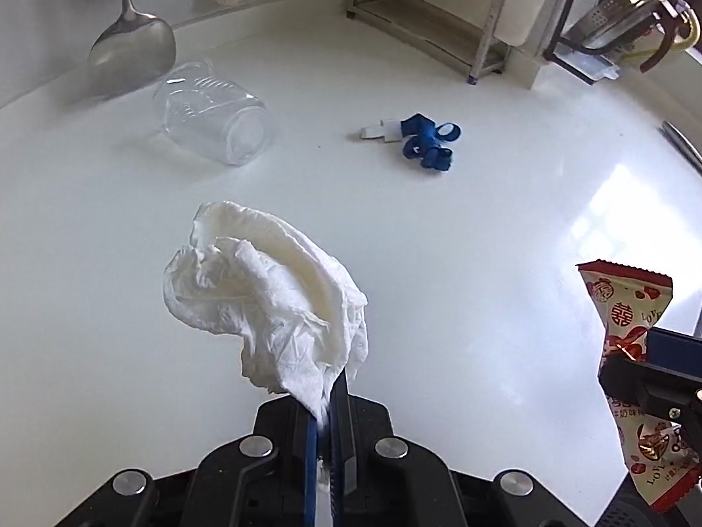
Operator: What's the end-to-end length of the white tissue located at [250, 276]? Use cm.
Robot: Measured end to end, the white tissue located at [250, 276] is approximately 6.0 cm.
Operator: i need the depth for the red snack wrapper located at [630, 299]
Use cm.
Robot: The red snack wrapper located at [630, 299] is at a depth of 12.8 cm.
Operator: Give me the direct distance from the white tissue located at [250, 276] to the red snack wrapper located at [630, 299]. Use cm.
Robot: Going straight from the white tissue located at [250, 276] to the red snack wrapper located at [630, 299] covers 14.6 cm.
